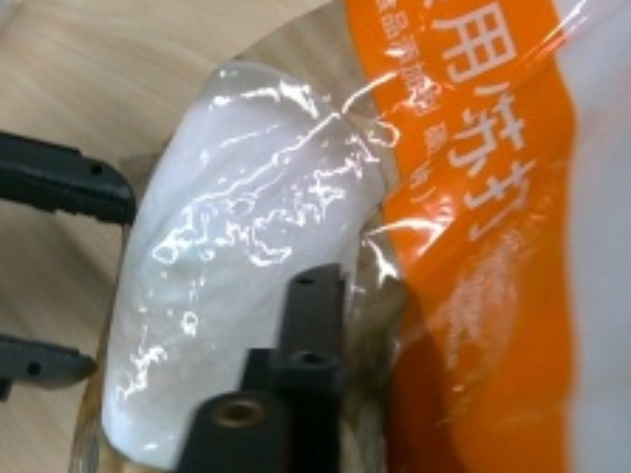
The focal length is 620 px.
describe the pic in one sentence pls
Black gripper fingers are over a white item in shiny clear plastic, next to an orange and white bag with Chinese text, on a wood-look surface.
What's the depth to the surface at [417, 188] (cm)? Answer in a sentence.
The photo places the surface at [417, 188] at a depth of 9.5 centimeters.
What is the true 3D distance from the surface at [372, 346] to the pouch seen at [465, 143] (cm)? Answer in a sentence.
The actual distance between the surface at [372, 346] and the pouch seen at [465, 143] is close to 3.4 centimeters.
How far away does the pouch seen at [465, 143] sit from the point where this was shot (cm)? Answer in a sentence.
Seen from the camera, the pouch seen at [465, 143] lies at a depth of 9.4 centimeters.
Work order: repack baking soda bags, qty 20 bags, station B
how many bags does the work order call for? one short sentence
The work order calls for 20 bags.
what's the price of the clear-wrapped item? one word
Unknown
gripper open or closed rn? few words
Open, fingers apart
